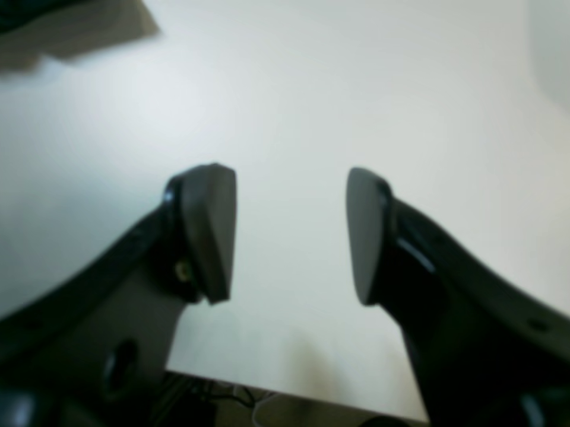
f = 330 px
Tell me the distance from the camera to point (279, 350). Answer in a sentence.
From the look of it, point (279, 350) is 183 mm from the camera.
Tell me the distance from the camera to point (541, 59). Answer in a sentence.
From the look of it, point (541, 59) is 238 mm from the camera.
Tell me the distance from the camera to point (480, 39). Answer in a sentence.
From the look of it, point (480, 39) is 238 mm from the camera.
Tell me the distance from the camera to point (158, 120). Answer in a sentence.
From the look of it, point (158, 120) is 205 mm from the camera.
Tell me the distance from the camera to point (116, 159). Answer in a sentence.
From the look of it, point (116, 159) is 198 mm from the camera.
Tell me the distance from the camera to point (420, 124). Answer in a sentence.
From the look of it, point (420, 124) is 218 mm from the camera.
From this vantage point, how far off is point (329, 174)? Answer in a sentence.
In camera coordinates, point (329, 174) has a depth of 206 mm.
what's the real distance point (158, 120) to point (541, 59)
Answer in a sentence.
The distance of point (158, 120) from point (541, 59) is about 279 mm.
